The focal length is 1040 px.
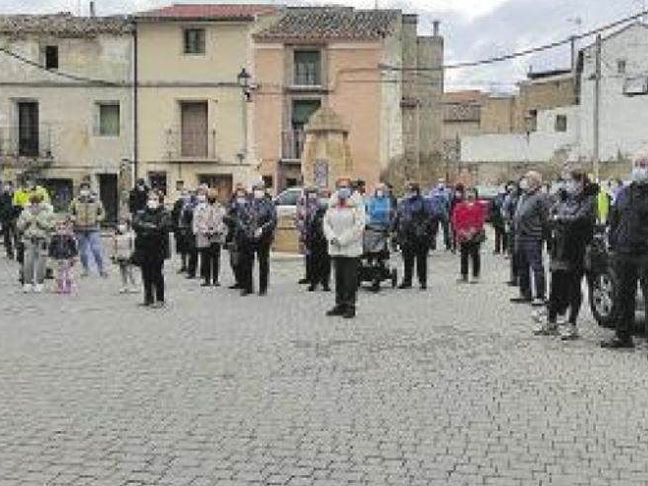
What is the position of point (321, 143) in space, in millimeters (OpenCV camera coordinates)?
(-54, -2204, 23090)

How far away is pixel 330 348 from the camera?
1024 centimetres

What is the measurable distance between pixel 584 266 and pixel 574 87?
54.1 metres

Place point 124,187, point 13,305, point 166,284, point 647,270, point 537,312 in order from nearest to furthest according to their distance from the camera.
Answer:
point 647,270, point 537,312, point 13,305, point 166,284, point 124,187

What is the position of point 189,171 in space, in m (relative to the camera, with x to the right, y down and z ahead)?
(-5.61, -3.00, 43.72)

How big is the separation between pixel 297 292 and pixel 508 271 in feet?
17.0

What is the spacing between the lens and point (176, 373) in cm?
890

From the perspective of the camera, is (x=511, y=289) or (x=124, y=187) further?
(x=124, y=187)

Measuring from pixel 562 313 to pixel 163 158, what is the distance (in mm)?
33717

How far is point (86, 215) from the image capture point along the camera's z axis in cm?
1809

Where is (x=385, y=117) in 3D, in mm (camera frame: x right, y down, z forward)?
(2678, -5483, 45252)

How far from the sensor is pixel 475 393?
801cm

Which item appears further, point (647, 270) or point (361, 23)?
point (361, 23)

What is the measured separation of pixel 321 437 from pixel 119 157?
3859 centimetres

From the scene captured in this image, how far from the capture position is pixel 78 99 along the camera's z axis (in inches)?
1728

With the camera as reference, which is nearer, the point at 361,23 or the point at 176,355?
the point at 176,355

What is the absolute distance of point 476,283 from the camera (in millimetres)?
16932

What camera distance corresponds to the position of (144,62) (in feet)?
142

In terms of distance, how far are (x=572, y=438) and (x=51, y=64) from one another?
4040 cm

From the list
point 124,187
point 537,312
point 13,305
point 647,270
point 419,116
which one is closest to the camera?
point 647,270

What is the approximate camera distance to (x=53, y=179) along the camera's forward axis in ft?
146

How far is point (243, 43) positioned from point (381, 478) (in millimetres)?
38629

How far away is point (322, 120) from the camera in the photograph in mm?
23277
